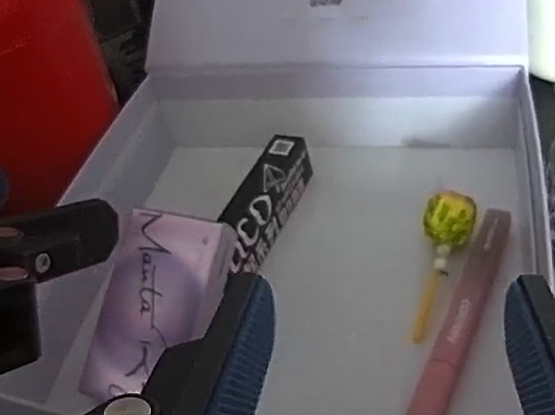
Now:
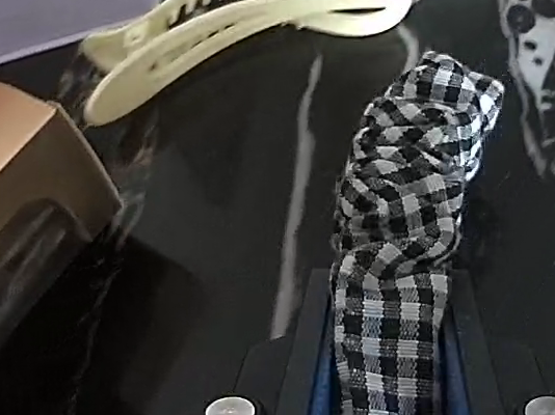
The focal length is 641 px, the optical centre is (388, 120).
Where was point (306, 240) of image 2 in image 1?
out of view
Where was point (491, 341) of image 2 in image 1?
on the gripper
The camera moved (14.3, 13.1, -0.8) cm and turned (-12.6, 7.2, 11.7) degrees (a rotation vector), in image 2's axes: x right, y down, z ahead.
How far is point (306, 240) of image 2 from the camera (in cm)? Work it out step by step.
In image 1: out of view, so can't triangulate
Depth ≈ 16.4 cm
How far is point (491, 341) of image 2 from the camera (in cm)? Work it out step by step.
In image 1: it moves with the camera, so can't triangulate
Depth ≈ 9.9 cm
